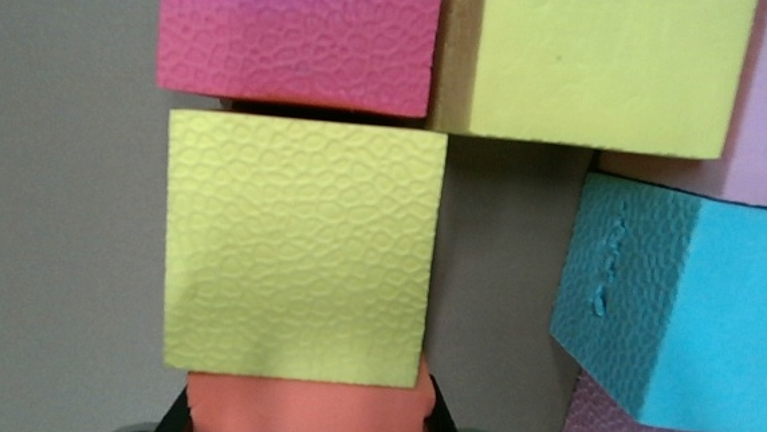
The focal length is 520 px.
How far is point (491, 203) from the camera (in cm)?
17.7
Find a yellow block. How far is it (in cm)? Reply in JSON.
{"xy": [303, 246], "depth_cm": 11.4}
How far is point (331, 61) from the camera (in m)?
0.110
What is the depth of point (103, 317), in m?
0.184
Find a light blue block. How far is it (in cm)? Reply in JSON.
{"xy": [672, 321], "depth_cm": 12.5}
